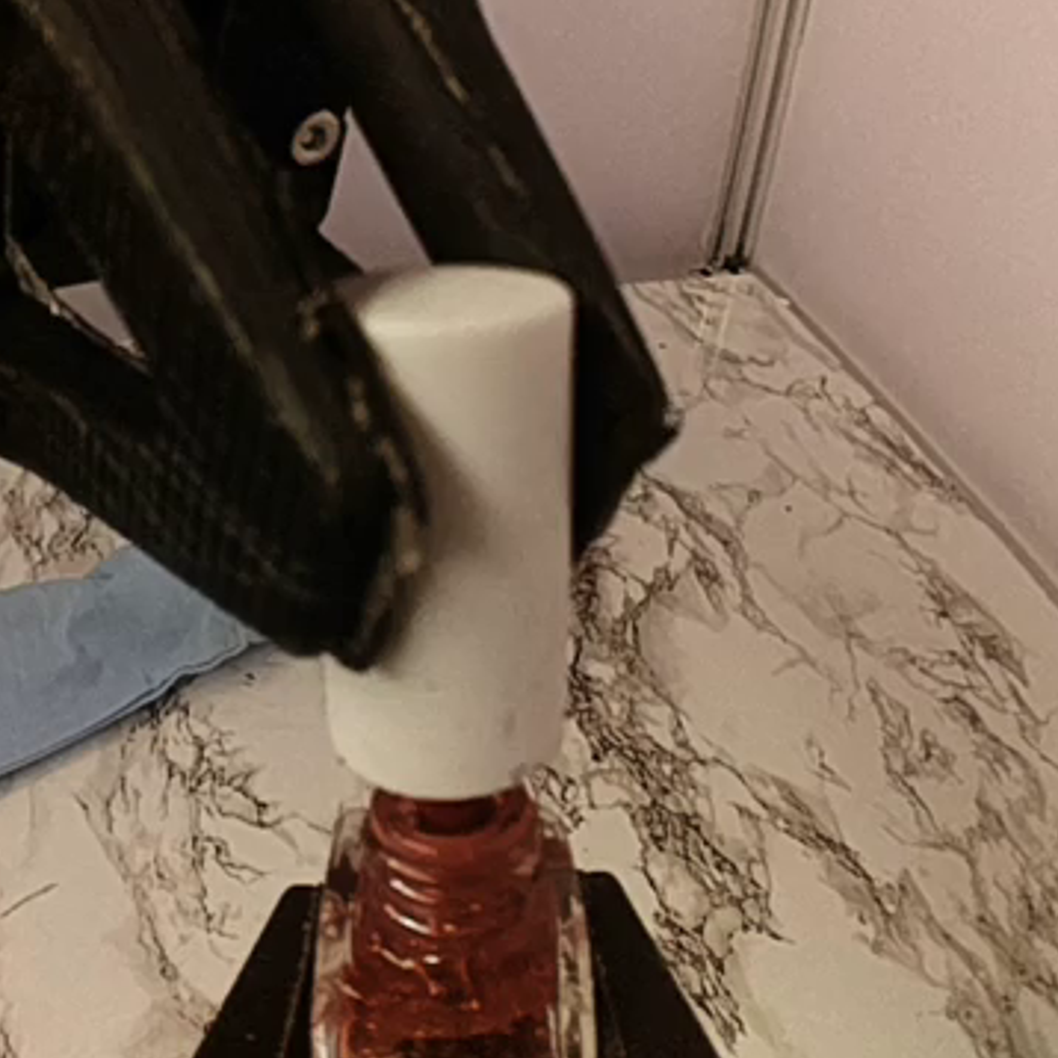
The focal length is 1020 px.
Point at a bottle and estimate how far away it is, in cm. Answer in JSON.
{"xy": [450, 1003], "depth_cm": 7.0}
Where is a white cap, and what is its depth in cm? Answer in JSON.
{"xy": [456, 707], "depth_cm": 5.7}
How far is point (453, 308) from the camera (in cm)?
5.3
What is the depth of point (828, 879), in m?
0.400
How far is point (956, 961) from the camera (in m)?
0.363
